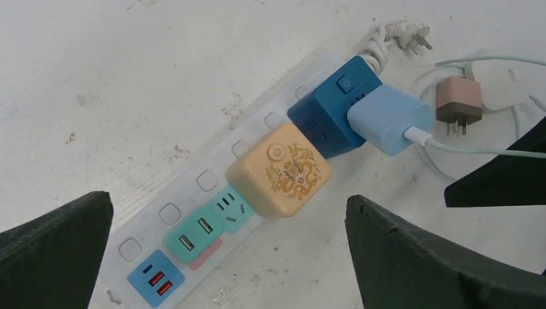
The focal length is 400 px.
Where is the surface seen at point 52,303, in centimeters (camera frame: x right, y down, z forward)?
(-5.8, 4.0, 10.0)

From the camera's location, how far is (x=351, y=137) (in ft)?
1.054

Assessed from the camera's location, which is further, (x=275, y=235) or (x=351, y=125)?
(x=275, y=235)

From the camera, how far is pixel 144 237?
1.029 ft

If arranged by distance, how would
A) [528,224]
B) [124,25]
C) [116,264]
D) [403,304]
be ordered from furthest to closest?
[528,224] > [124,25] > [116,264] > [403,304]

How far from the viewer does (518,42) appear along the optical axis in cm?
52.3

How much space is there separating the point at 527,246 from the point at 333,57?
30.4 centimetres

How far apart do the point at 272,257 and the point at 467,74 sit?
0.318m

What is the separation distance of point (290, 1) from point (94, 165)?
10.52 inches

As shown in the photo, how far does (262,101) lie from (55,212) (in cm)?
30.2

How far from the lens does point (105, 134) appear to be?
34.9 cm

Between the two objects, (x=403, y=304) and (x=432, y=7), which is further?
(x=432, y=7)

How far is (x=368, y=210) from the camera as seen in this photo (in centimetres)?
12.5

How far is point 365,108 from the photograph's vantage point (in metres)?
0.301

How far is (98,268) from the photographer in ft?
0.435

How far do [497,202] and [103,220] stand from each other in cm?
26.5

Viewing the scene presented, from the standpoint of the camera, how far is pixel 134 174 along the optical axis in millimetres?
350

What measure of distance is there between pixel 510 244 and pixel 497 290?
458 millimetres

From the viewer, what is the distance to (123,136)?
1.160 ft

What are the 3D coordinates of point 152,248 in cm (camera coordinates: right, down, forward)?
(-9.7, 7.6, 31.4)

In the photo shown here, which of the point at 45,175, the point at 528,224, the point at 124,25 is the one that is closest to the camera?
the point at 45,175

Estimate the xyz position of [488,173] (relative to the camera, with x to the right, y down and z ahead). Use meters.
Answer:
(0.141, 0.012, 0.272)
